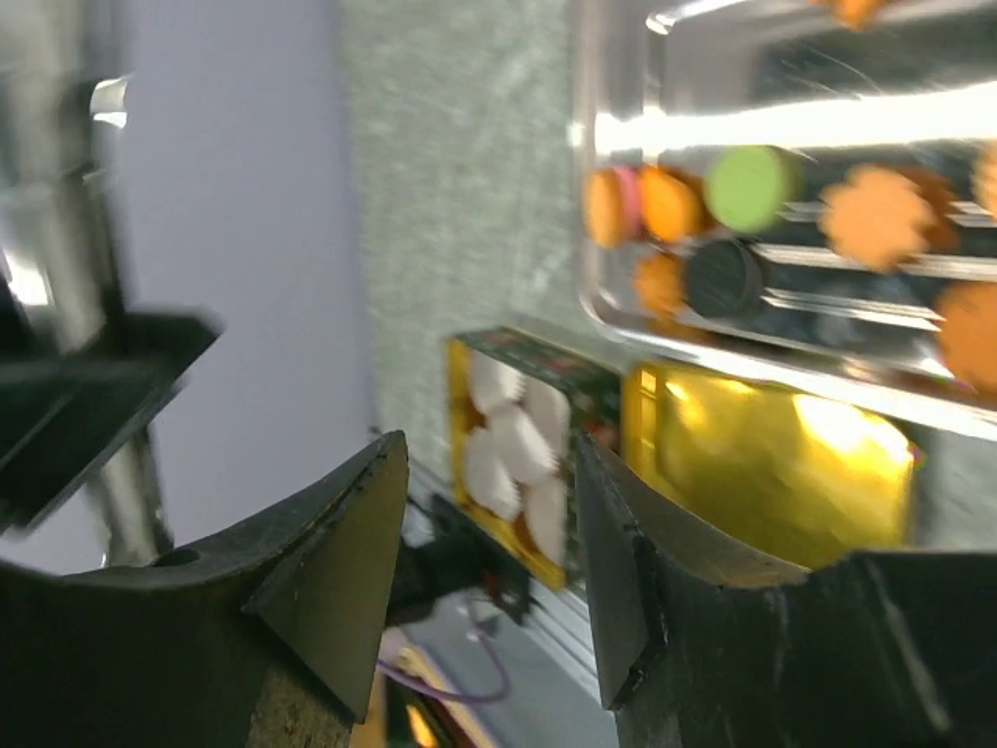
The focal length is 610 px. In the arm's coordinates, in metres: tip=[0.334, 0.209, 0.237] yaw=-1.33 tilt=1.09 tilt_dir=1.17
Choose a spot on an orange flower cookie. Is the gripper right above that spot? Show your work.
Orange flower cookie: at (880, 222)
Going straight down, the gripper lands at: (928, 325)
Offset right in the image ≈ -0.020 m
Offset up in the image ≈ 0.043 m
Image right, in the arm's axes = (cos(yaw), sin(yaw)) = (cos(-1.33), sin(-1.33)) = (0.238, -0.971)
Image up, in the arm's axes = (-sin(yaw), cos(yaw)) = (0.971, 0.238)
Move = offset right * image right + offset up * image up = -0.020 * (0.238, -0.971) + 0.043 * (0.971, 0.238) = (0.037, 0.030) m
Target = tip + move = (0.334, 0.209) + (0.037, 0.030) = (0.371, 0.239) m
Length of the move = sqrt(0.037^2 + 0.030^2) = 0.048 m
Lined up (within 0.02 m)? 0.048 >= 0.02, so no
